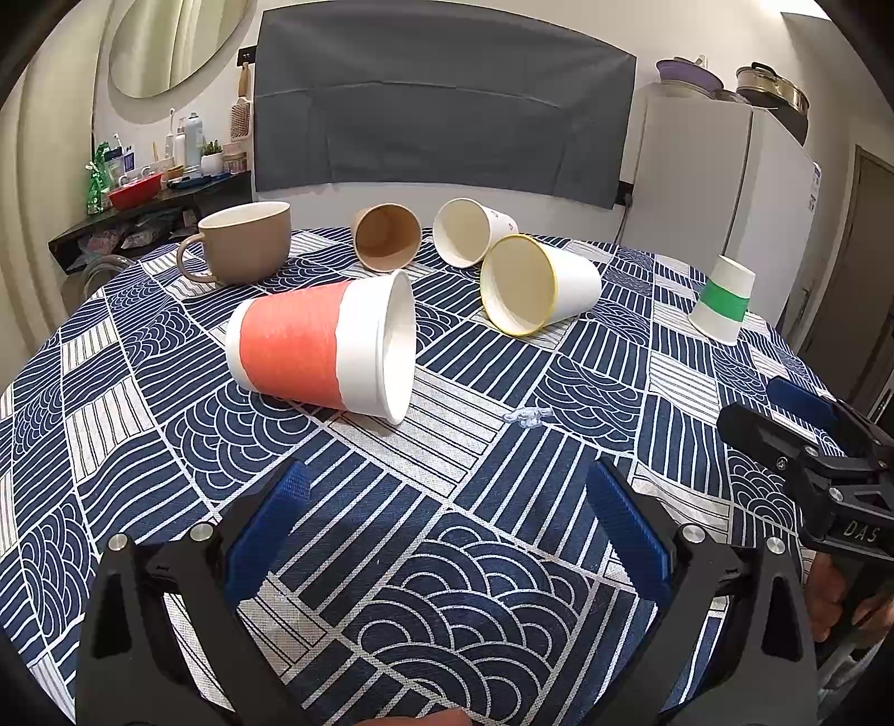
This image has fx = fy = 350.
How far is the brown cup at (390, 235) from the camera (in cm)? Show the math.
True span ~ 7.0 cm
Edge pixels: (354, 248), (421, 226)
Span in the image = sqrt((421 - 354)**2 + (248 - 226)**2) = 71 px
Distance = focal length * true span / span in the image = 350 * 7.0 / 71 = 34.5 cm
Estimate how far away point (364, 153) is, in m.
0.810
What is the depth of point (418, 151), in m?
0.828
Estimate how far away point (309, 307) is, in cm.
14.5
